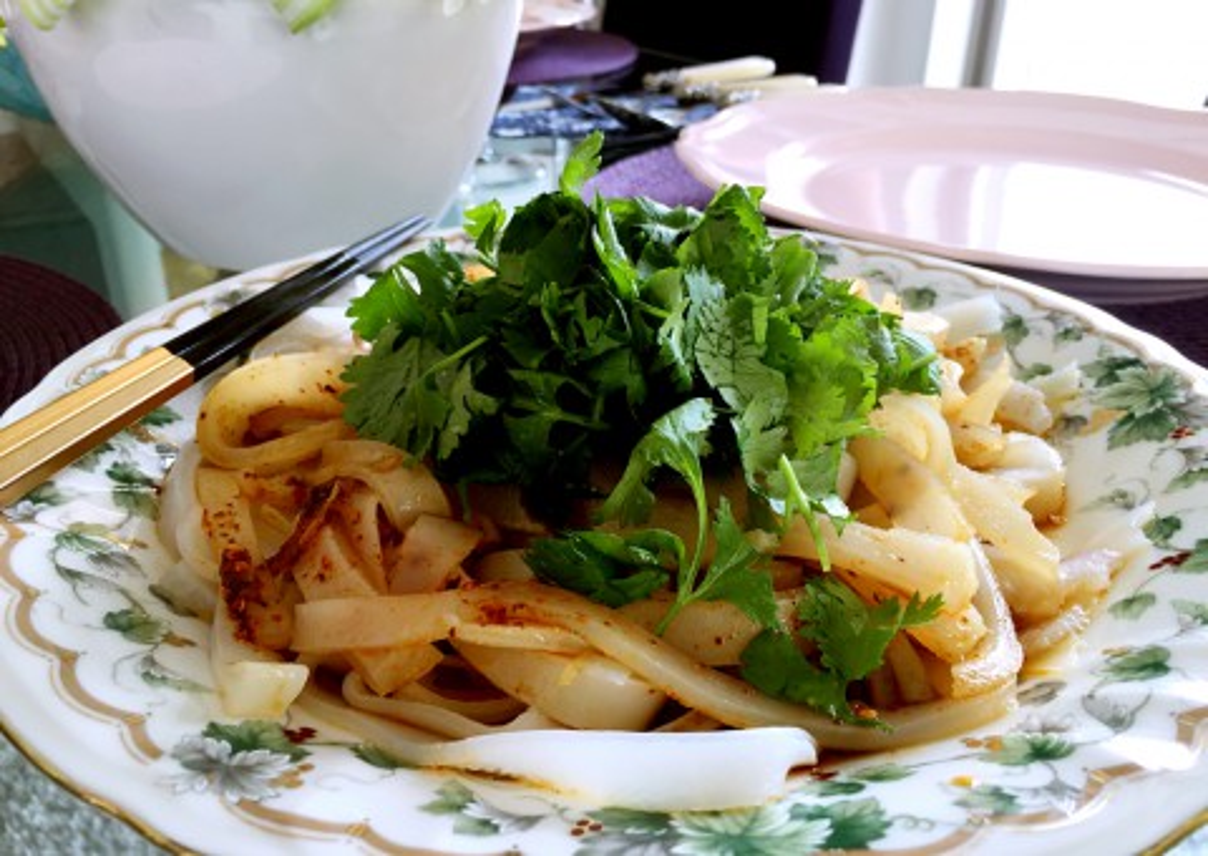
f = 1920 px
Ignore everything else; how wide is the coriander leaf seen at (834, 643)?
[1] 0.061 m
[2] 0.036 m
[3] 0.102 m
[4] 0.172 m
[2] 0.036 m

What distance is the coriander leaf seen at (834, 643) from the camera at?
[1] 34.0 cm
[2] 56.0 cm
[1] 34.0 cm

